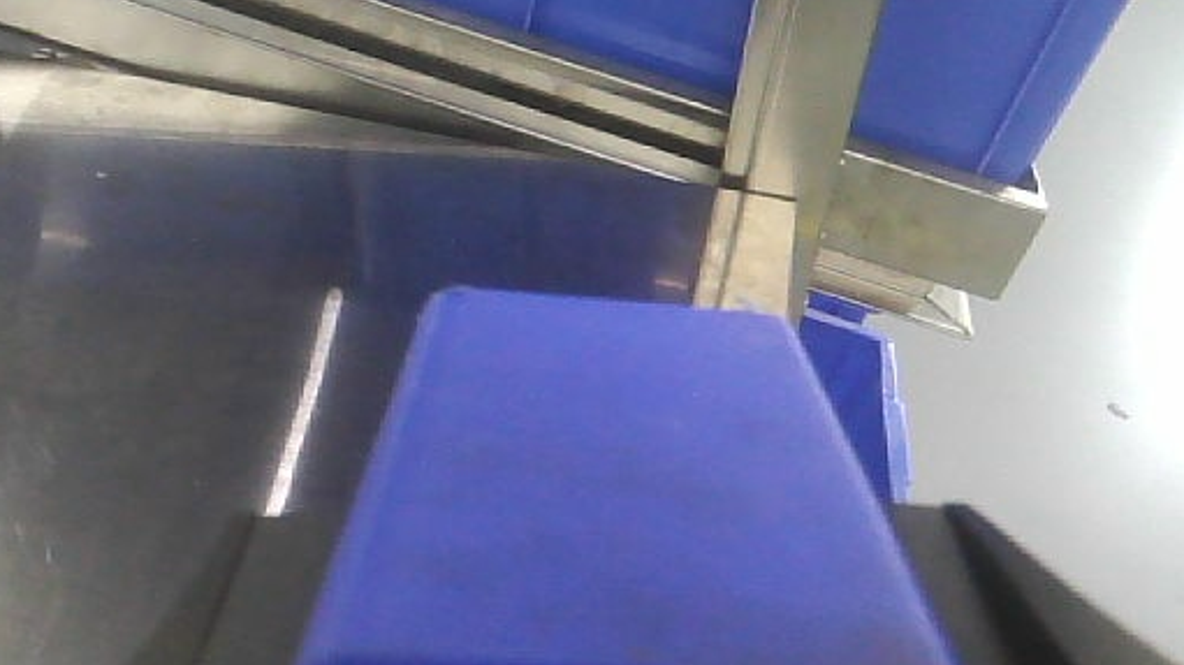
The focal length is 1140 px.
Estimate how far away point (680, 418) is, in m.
0.10
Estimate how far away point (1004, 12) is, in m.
0.64
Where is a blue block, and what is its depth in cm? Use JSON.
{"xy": [624, 631], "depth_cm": 7.2}
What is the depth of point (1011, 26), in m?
0.65
